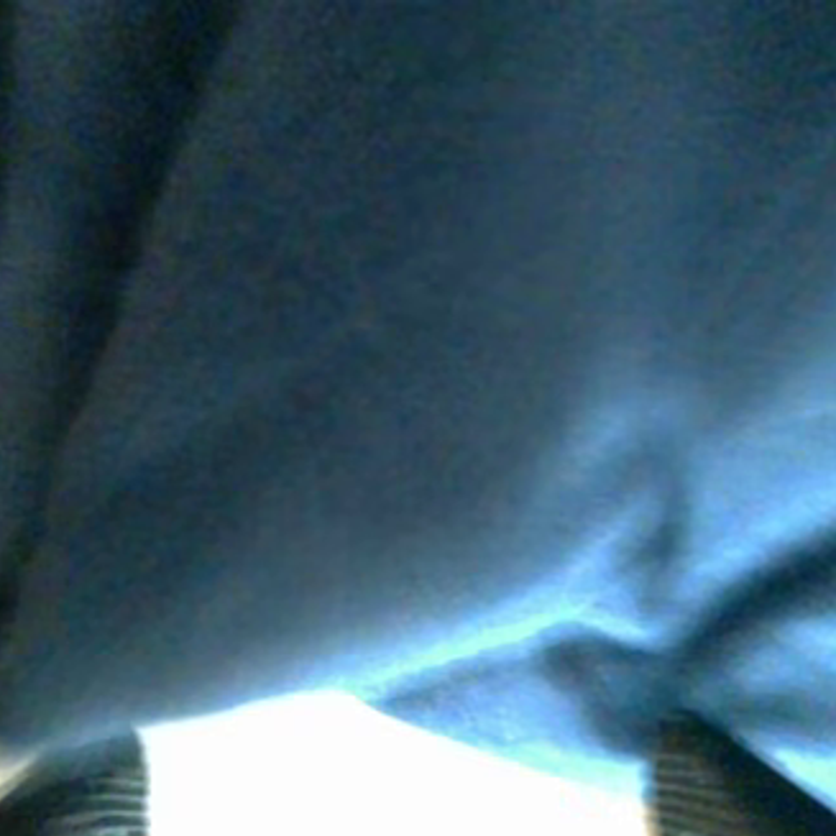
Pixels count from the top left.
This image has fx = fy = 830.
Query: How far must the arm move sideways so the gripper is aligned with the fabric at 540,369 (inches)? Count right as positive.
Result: +0.8
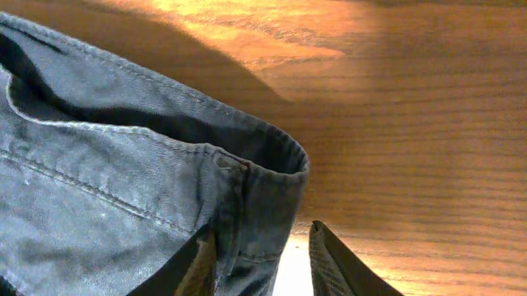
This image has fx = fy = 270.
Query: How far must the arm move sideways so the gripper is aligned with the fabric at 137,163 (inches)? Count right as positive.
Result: -2.2
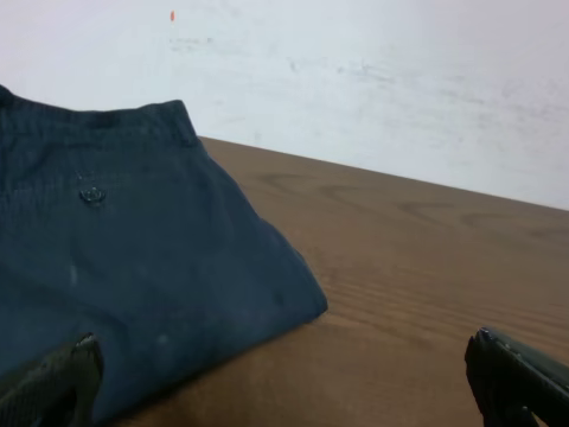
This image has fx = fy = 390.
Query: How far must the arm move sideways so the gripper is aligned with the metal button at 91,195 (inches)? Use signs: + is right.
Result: -5.5
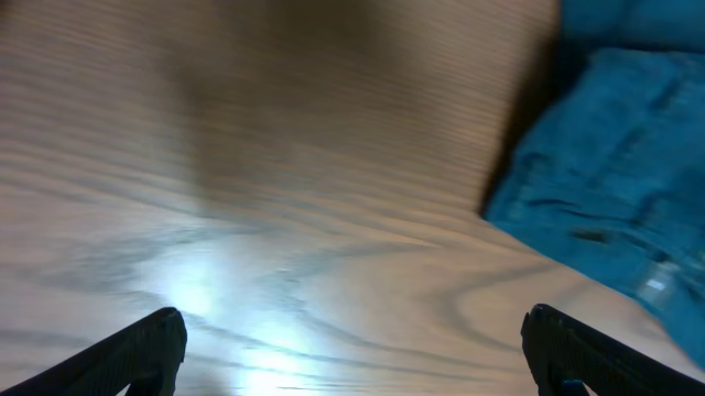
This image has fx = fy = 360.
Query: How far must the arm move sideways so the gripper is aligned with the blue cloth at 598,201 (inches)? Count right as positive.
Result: +7.1
